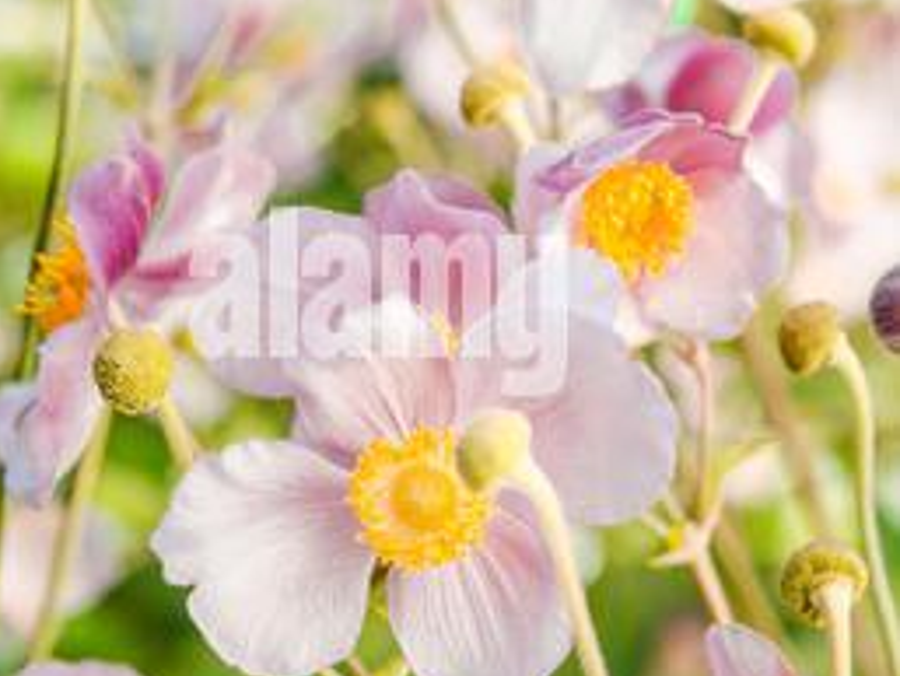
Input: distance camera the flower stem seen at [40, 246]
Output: About 19.1 inches.
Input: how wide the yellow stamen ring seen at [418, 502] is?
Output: About 0.7 inches.
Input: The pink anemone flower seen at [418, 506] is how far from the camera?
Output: About 17.7 inches.
